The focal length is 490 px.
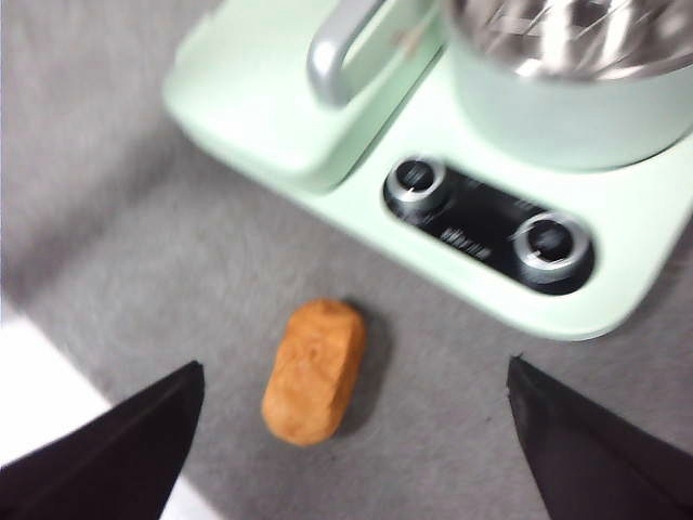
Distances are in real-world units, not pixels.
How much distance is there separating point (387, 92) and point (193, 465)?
286mm

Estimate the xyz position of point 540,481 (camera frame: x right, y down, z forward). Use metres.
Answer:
(0.040, 0.048, 0.105)

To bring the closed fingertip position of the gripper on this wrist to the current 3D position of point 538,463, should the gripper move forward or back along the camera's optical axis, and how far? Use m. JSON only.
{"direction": "back", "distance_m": 0.018}

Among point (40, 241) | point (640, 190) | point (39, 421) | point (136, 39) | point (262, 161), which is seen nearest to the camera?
point (640, 190)

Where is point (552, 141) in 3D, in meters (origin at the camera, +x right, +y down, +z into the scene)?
(0.107, -0.064, 0.267)

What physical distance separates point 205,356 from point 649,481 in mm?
340

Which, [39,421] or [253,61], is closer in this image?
[253,61]

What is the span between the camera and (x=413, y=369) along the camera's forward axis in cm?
32.5

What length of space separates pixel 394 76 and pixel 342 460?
0.252 m

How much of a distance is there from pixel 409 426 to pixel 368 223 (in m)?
0.132

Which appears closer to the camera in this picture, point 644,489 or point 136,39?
point 644,489

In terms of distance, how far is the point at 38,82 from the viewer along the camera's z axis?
0.554 m

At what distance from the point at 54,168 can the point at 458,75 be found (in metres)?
0.417

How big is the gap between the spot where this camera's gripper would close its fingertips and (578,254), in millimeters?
176

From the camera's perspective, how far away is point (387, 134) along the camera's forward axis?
0.331 metres

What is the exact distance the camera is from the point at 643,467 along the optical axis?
74 mm

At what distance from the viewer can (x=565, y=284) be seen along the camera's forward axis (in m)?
0.262

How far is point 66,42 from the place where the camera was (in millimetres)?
570

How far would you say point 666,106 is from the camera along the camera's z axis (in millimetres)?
237

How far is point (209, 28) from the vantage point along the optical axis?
0.377 m

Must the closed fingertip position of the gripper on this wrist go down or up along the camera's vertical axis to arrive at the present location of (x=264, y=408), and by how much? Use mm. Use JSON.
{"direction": "down", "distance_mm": 63}

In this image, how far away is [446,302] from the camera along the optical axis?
33.5 centimetres

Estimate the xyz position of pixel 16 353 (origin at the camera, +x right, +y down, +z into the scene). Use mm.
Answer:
(-290, 82, 420)

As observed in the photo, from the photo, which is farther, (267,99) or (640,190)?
(267,99)

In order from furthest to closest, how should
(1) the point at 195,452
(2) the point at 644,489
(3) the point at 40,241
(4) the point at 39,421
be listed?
(3) the point at 40,241, (4) the point at 39,421, (1) the point at 195,452, (2) the point at 644,489

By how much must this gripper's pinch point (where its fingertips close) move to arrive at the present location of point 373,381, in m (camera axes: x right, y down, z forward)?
(0.011, 0.054, 0.206)

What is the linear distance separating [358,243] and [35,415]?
294 mm
